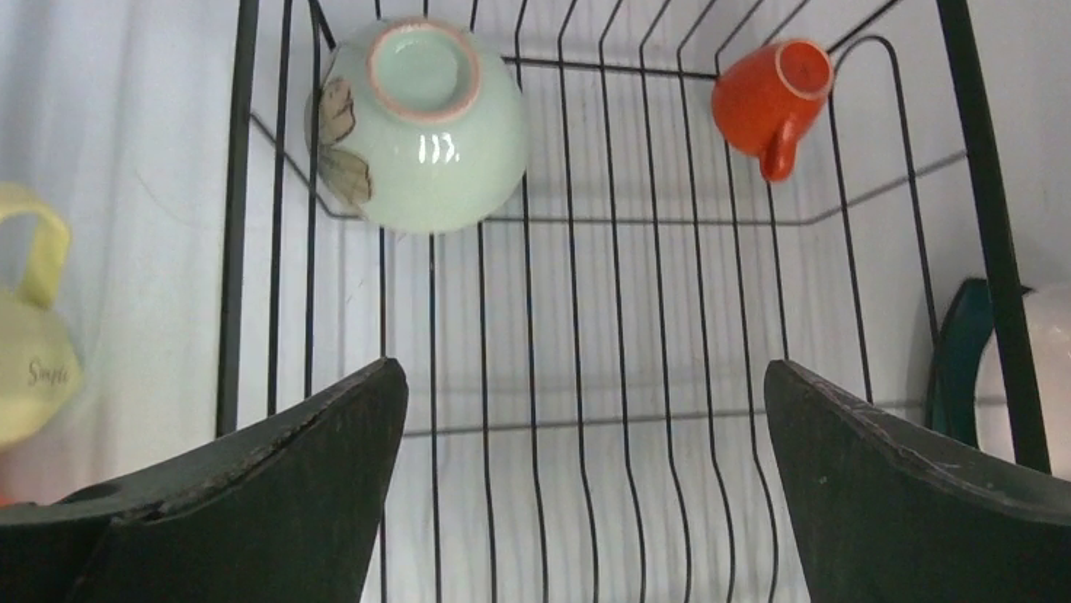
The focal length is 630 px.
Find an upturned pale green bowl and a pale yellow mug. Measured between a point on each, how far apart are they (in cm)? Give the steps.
Upturned pale green bowl: pixel (421, 128), depth ≈ 28.5 cm
Pale yellow mug: pixel (13, 363), depth ≈ 23.7 cm
Difference across the image ≈ 17.6 cm
Depth difference = 28.5 − 23.7 = 4.8 cm
Distance = √(difference across the image² + depth difference²) = √(17.6² + 4.8²) = 18.2 cm
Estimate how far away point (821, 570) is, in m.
0.113
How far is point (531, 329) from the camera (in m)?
0.367
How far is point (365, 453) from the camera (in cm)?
12.2
